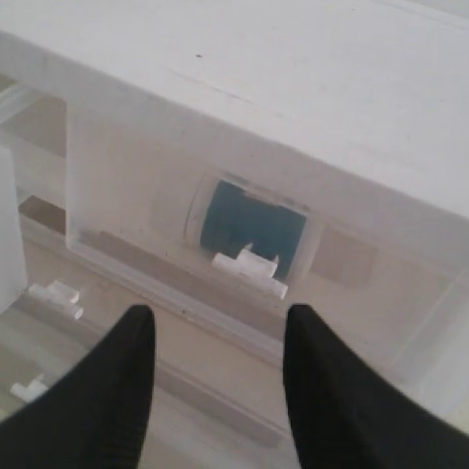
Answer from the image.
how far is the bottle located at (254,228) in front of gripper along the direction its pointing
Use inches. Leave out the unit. 2.9
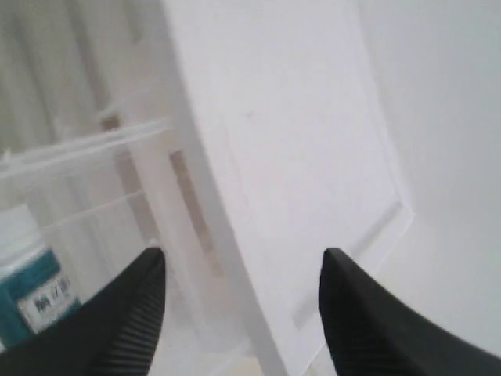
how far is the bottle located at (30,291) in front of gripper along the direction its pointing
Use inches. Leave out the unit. 1.7
